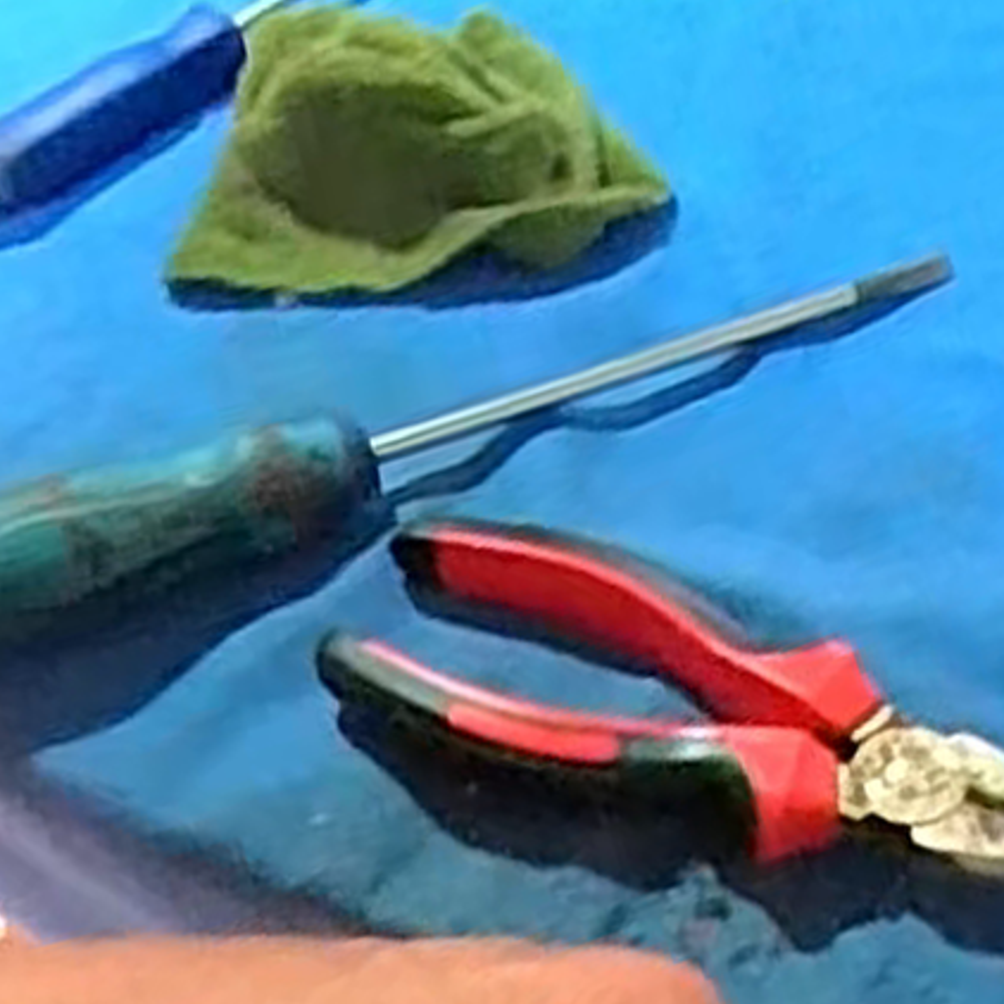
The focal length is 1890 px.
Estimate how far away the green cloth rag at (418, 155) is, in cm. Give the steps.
Edges: (196, 199), (674, 199)
Physical span: about 11.8 cm
Span in the image = 674 - 196 = 478 px
Distance from the camera = focal length * physical span / span in the image = 1890 * 11.8 / 478 = 46.7 cm
